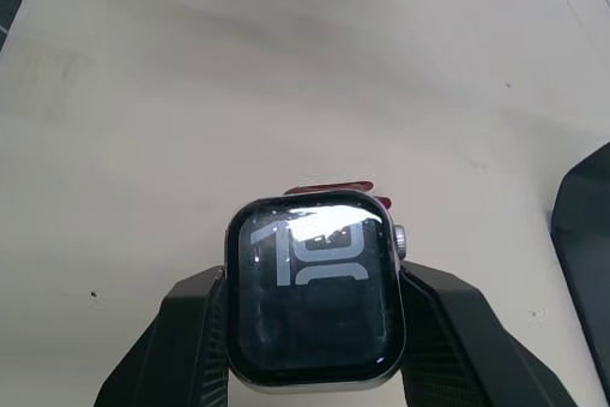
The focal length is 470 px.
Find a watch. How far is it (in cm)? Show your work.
Position in the image: (316, 287)
Endpoints: (227, 293), (399, 287)
Span in pixels = √((399 - 227)² + (293 - 287)²) = 172 px
True span ≈ 3.2 cm
Distance = focal length · true span / span in pixels = 470 · 3.2 / 172 = 8.7 cm
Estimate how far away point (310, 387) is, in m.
0.084
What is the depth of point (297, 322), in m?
0.086
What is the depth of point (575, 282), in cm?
22.3
